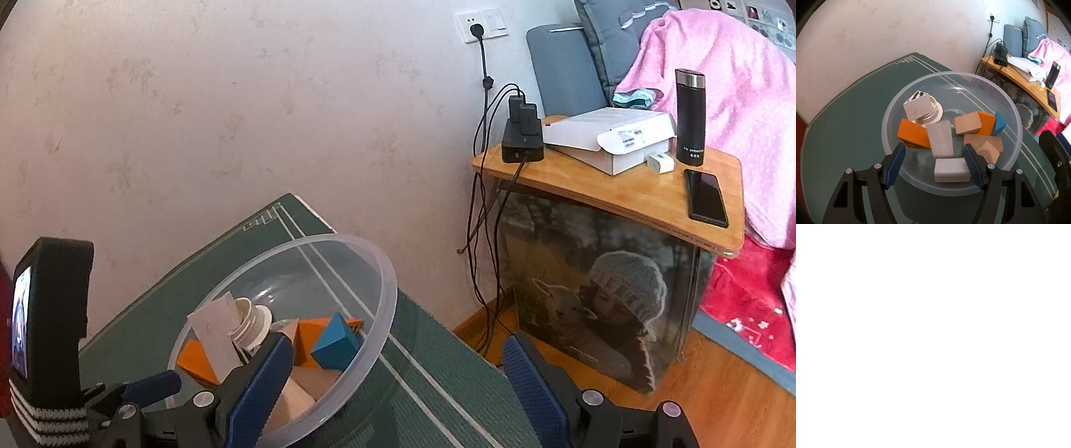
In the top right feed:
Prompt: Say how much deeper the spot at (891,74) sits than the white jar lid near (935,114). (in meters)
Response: Around 0.15 m.

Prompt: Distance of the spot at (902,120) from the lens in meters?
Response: Around 0.14 m.

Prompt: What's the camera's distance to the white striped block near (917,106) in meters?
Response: Around 0.15 m.

